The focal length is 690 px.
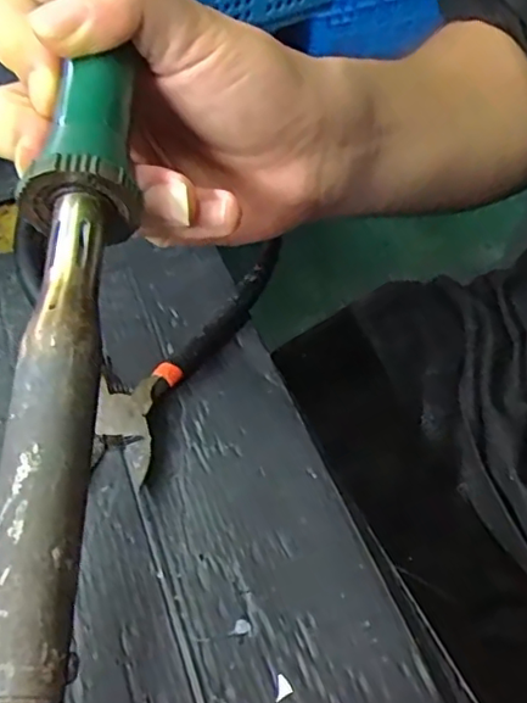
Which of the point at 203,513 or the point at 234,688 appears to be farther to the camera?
the point at 203,513

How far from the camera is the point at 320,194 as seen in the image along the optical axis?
25.7cm

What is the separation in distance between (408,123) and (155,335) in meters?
0.137

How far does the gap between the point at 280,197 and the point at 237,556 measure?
0.125m

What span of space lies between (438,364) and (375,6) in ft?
5.115

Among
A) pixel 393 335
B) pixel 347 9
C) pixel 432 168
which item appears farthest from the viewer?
pixel 347 9

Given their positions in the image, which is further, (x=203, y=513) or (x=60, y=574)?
(x=203, y=513)

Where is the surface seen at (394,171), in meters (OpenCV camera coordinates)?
(0.054, -0.075, 0.291)

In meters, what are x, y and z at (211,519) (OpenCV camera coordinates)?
(-0.018, 0.057, 0.231)

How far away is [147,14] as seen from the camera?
0.192 metres

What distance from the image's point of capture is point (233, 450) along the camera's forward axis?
0.250 metres

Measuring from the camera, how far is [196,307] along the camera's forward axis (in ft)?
0.955

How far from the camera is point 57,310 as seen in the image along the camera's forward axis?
16.4 cm

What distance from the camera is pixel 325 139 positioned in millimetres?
245

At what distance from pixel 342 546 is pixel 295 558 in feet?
0.054

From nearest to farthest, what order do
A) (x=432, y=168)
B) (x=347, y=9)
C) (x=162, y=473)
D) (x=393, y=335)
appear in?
(x=162, y=473)
(x=432, y=168)
(x=393, y=335)
(x=347, y=9)

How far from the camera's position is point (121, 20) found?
0.620ft

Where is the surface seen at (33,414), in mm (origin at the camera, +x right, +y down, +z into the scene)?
(-51, 14, 151)

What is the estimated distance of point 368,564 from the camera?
224 millimetres

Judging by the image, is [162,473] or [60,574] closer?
[60,574]

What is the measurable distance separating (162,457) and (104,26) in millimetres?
139

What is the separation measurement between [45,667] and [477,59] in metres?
0.321

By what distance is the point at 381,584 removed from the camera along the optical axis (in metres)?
0.221
